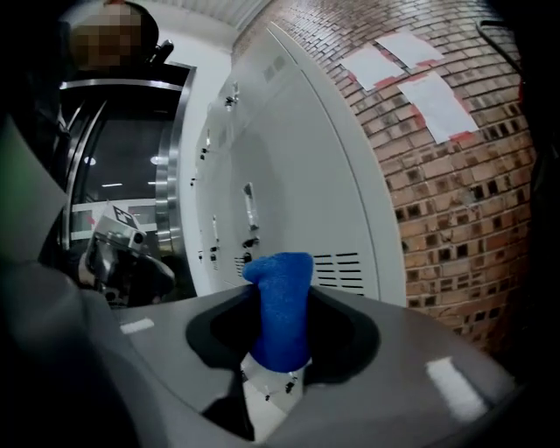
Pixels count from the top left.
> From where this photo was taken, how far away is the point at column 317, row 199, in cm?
18.6cm
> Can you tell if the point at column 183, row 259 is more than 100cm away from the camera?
no
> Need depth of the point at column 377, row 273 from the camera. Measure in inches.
5.4in
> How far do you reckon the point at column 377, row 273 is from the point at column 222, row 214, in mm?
452mm
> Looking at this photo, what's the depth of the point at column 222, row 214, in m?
0.440m
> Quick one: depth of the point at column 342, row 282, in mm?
169mm
